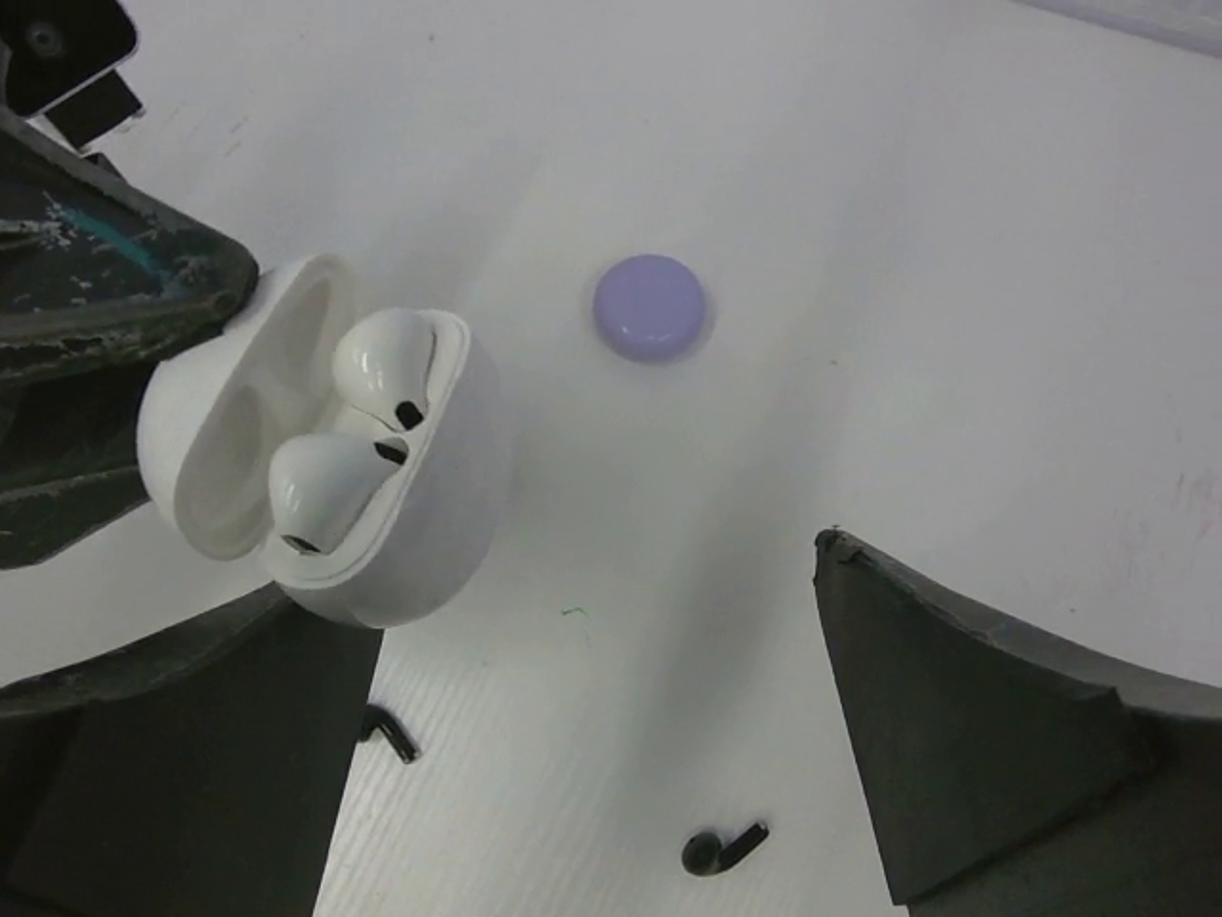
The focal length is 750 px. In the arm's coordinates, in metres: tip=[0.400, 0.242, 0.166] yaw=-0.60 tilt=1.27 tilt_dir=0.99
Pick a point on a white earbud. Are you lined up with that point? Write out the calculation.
White earbud: pixel (325, 476)
Spot straight below the gripper: (616, 648)
Offset right in the picture ≈ -0.029 m
Offset up in the picture ≈ -0.009 m (measured in the arm's xy plane; from this camera angle, the point appears above the landing spot)
Picture right, in the arm's axes = (cos(yaw), sin(yaw)) = (cos(-0.60), sin(-0.60)) = (0.825, -0.565)
Picture up, in the arm's axes = (-sin(yaw), cos(yaw)) = (0.565, 0.825)
Move = offset right × picture right + offset up × picture up = -0.029 × (0.825, -0.565) + (-0.009) × (0.565, 0.825) = (-0.029, 0.009) m
Target = tip + move = (0.400, 0.242) + (-0.029, 0.009) = (0.371, 0.251) m
Distance to move = √((-0.029)² + 0.009²) = 0.030 m
Lined up (within 0.02 m)? 0.030 ≥ 0.02, so no
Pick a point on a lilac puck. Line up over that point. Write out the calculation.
Lilac puck: pixel (652, 306)
Spot straight below the gripper: (616, 648)
Offset right in the picture ≈ 0.016 m
Offset up in the picture ≈ 0.141 m
Picture right, in the arm's axes = (cos(yaw), sin(yaw)) = (cos(-0.60), sin(-0.60)) = (0.825, -0.565)
Picture up, in the arm's axes = (-sin(yaw), cos(yaw)) = (0.565, 0.825)
Move = offset right × picture right + offset up × picture up = 0.016 × (0.825, -0.565) + 0.141 × (0.565, 0.825) = (0.093, 0.107) m
Target = tip + move = (0.400, 0.242) + (0.093, 0.107) = (0.493, 0.349) m
Distance to move = √(0.093² + 0.107²) = 0.142 m
Lined up before the move (within 0.02 m)? 0.142 ≥ 0.02, so no
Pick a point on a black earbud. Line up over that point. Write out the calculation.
Black earbud: pixel (707, 858)
Spot straight below the gripper: (616, 648)
Offset right in the picture ≈ 0.033 m
Offset up in the picture ≈ -0.073 m
Picture right, in the arm's axes = (cos(yaw), sin(yaw)) = (cos(-0.60), sin(-0.60)) = (0.825, -0.565)
Picture up, in the arm's axes = (-sin(yaw), cos(yaw)) = (0.565, 0.825)
Move = offset right × picture right + offset up × picture up = 0.033 × (0.825, -0.565) + (-0.073) × (0.565, 0.825) = (-0.014, -0.079) m
Target = tip + move = (0.400, 0.242) + (-0.014, -0.079) = (0.386, 0.163) m
Distance to move = √((-0.014)² + (-0.079)²) = 0.080 m
Lined up before the move (within 0.02 m)? 0.080 ≥ 0.02, so no
